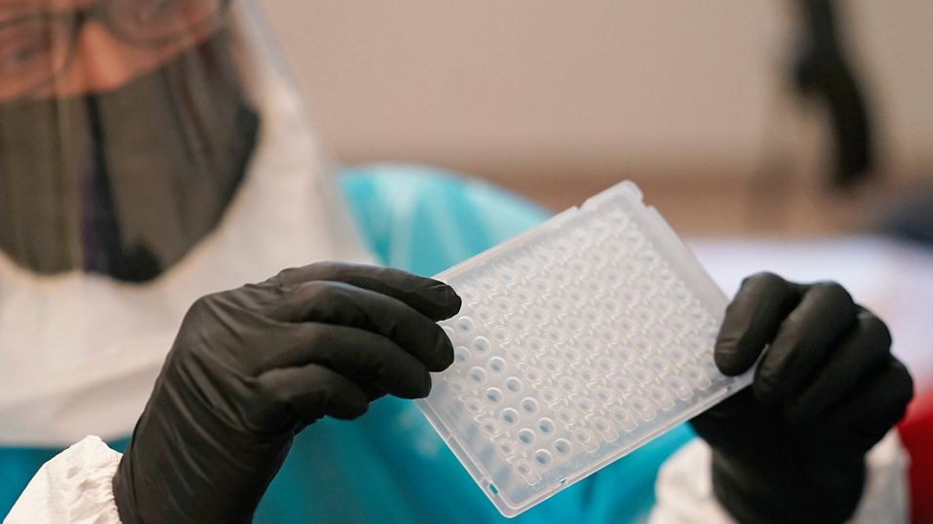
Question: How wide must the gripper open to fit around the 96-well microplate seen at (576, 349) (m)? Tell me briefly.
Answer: Close to 0.097 m.

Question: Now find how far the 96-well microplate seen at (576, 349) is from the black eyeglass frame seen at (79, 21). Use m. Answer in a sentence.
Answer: They're about 0.262 m apart.

